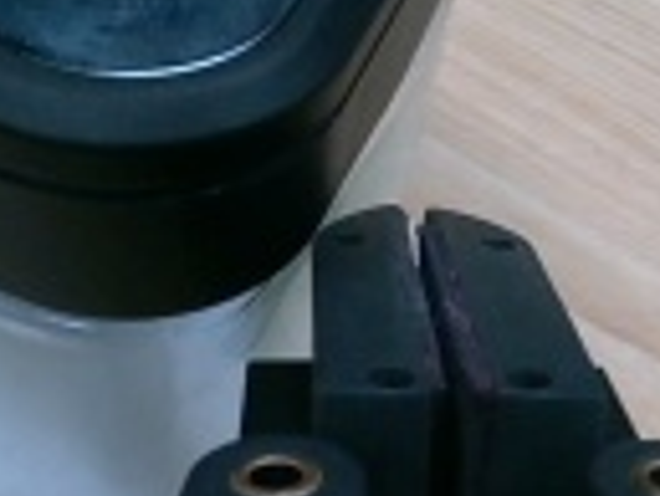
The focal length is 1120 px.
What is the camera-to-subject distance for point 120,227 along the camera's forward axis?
85 mm

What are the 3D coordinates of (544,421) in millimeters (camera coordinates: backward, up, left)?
(-77, -12, -15)

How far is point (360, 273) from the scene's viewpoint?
0.306 feet

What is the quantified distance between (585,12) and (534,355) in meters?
0.162

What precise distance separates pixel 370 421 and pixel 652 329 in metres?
0.110

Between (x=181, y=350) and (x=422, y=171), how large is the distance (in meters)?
0.114

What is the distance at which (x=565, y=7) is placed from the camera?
9.05 inches

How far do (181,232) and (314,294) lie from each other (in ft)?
0.039

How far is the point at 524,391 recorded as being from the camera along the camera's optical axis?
0.077 meters

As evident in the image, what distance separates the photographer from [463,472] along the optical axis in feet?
0.259

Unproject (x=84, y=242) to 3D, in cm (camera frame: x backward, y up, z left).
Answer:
(-8.7, 0.0, 1.9)

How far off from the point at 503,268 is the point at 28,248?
0.040 m

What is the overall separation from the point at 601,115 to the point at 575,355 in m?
0.135

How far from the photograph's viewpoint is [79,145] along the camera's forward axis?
0.257 feet

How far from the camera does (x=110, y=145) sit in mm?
78

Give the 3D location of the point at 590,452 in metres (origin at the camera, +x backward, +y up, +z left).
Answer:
(-0.077, -0.014, -0.018)

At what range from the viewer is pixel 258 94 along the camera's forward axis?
8.2 cm

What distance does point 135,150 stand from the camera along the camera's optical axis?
79 millimetres
